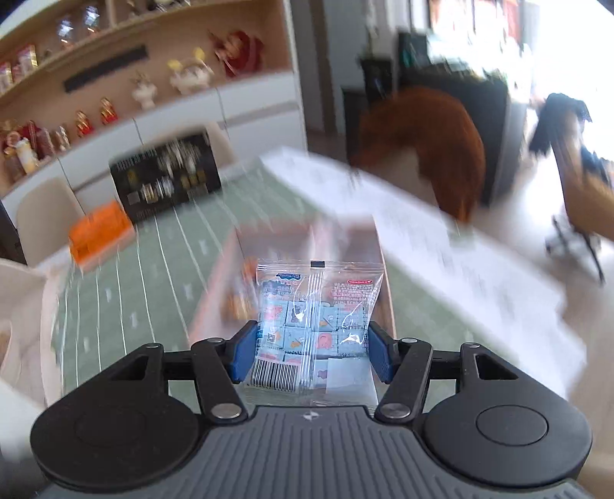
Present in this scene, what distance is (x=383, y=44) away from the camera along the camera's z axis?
1.807 meters

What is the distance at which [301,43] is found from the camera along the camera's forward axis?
2.592 metres

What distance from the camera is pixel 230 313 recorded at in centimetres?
33.1

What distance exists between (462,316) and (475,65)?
209.8cm

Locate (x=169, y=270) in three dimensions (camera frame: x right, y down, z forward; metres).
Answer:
(-0.236, 0.020, 0.442)

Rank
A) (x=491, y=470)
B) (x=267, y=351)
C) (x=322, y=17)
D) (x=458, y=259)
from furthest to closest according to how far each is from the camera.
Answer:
(x=322, y=17) > (x=458, y=259) > (x=267, y=351) > (x=491, y=470)

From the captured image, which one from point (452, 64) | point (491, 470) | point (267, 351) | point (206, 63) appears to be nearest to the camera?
point (491, 470)

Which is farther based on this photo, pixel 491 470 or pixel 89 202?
pixel 89 202

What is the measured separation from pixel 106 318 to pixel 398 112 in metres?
1.098

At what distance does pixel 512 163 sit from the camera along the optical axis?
1.710 m

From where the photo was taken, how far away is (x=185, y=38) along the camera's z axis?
3.589ft

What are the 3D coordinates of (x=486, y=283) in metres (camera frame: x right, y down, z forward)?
(0.247, 0.035, 0.346)

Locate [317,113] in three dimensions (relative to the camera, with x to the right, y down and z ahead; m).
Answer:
(0.094, -1.678, 3.019)

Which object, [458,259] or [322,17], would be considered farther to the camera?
[322,17]

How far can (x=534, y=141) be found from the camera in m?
1.335

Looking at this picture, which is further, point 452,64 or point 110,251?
point 452,64

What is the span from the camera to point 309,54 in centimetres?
262.2

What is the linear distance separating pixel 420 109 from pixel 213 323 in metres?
0.982

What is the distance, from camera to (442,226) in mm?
432

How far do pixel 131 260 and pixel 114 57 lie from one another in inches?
52.88

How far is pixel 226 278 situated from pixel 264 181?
0.351 meters

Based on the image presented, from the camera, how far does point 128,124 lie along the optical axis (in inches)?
39.65

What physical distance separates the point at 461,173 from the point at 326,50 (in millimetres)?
2695
